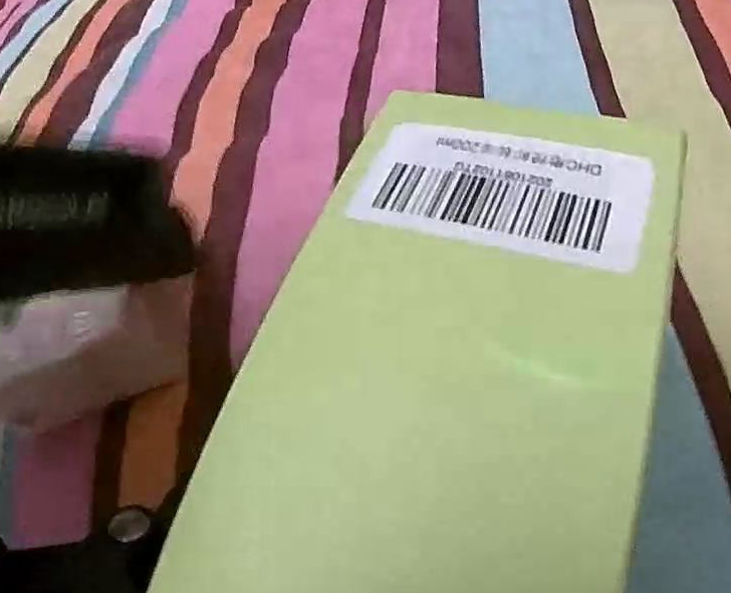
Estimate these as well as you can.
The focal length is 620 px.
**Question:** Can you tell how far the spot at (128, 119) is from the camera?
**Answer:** ~21.2 cm

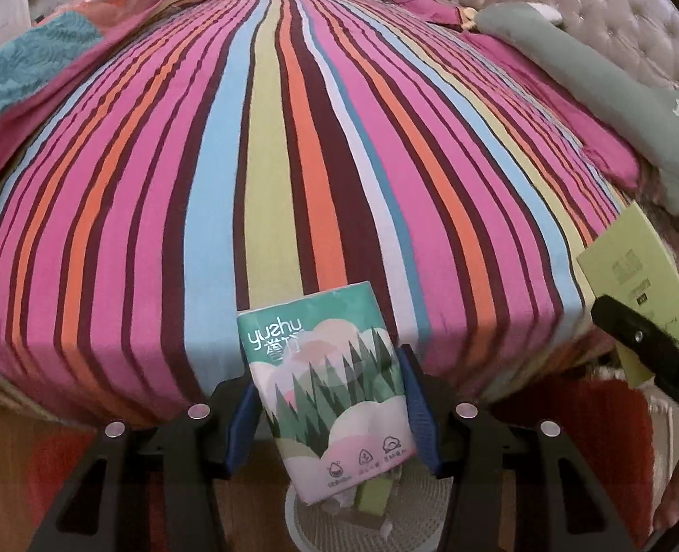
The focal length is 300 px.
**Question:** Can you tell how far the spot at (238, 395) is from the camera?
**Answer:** ~8.3 cm

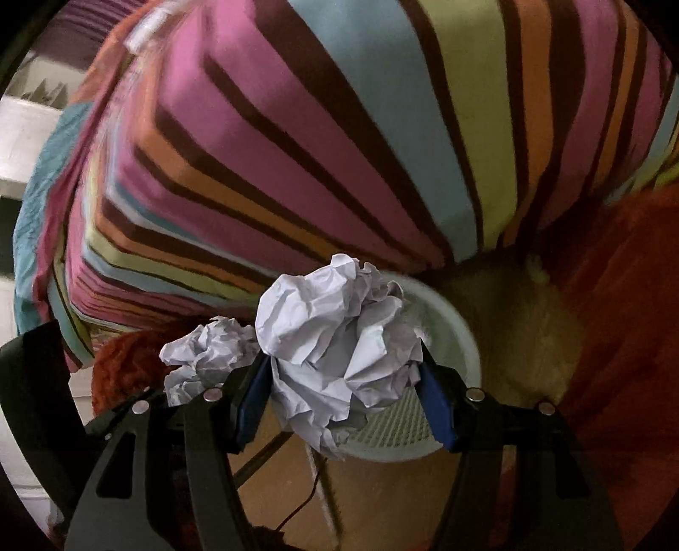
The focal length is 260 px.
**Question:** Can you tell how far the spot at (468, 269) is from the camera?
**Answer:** ~45.9 cm

